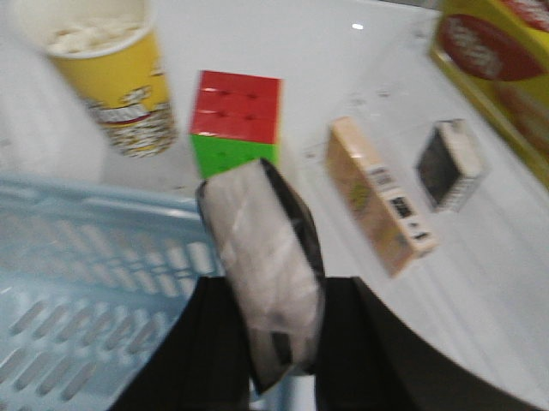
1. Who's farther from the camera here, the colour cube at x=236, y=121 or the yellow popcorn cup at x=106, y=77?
the yellow popcorn cup
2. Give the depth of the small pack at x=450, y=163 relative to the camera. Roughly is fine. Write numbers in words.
thirty-six centimetres
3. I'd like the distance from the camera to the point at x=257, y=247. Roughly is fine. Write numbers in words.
nine centimetres
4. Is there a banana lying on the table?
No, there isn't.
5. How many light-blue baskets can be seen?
There is one light-blue basket.
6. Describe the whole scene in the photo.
A dark gripper holds a blurry pale and black object above a white surface, partly over a light-blue slotted basket. Around it are a yellow patterned cup with pale contents, a red and green cube, and a few small boxes. A yellow and red package sits in the upper right corner.
